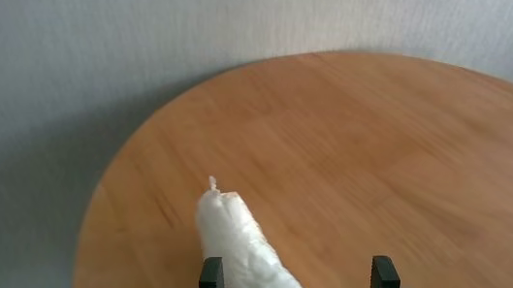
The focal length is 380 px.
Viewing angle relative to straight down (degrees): 50
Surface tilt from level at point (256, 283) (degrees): 18
